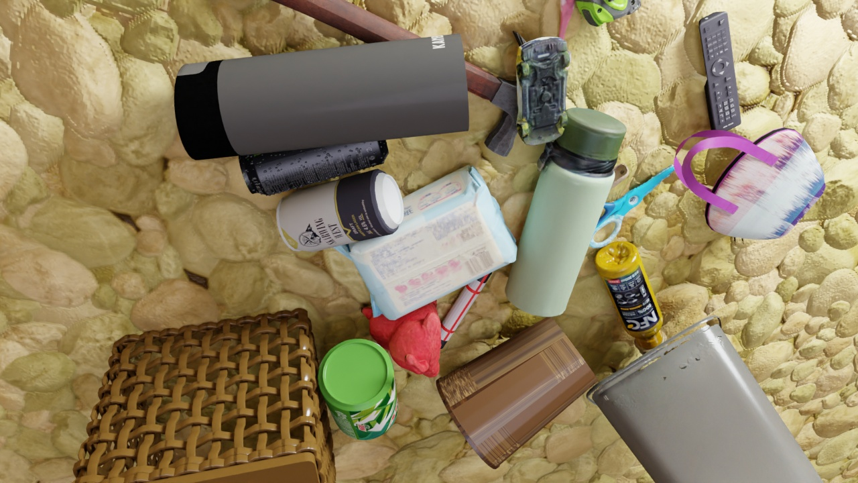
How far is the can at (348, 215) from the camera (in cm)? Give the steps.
Opposite edges: (277, 228), (402, 197)
True size across the line of sight ≈ 12.8 cm
Apparent size = √((402 - 277)² + (228 - 197)²) = 129 px
Focal length ≈ 620 px
Distance = focal length · true size / apparent size = 620 · 12.8 / 129 = 61.5 cm
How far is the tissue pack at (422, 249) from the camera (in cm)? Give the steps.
Opposite edges: (362, 279), (501, 211)
True size across the line of sight ≈ 16.9 cm
Apparent size = √((501 - 362)² + (279 - 211)²) = 155 px
Distance = focal length · true size / apparent size = 620 · 16.9 / 155 = 67.6 cm
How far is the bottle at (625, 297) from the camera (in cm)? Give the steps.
Opposite edges: (609, 243), (657, 345)
True size across the line of sight ≈ 14.5 cm
Apparent size = √((657 - 609)² + (345 - 243)²) = 113 px
Distance = focal length · true size / apparent size = 620 · 14.5 / 113 = 79.6 cm
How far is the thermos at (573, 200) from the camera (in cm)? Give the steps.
Opposite edges: (594, 109), (537, 316)
True size across the line of sight ≈ 23.5 cm
Apparent size = √((594 - 537)² + (316 - 109)²) = 215 px
Distance = focal length · true size / apparent size = 620 · 23.5 / 215 = 67.8 cm
